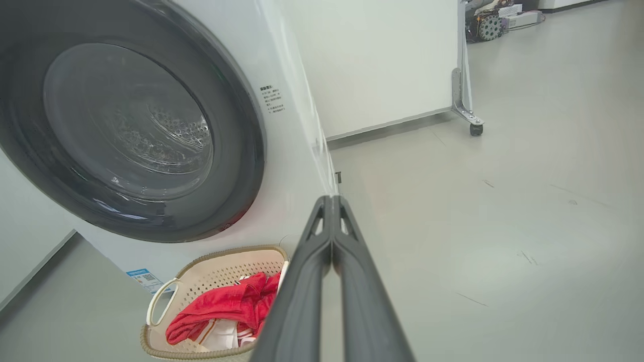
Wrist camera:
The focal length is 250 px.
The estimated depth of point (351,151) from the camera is 1094 millimetres.
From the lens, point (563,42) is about 1496 millimetres away.
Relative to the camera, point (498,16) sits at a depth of 2002 millimetres.
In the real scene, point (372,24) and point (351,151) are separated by 482 millimetres, point to point.
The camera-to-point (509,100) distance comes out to 1077 millimetres.
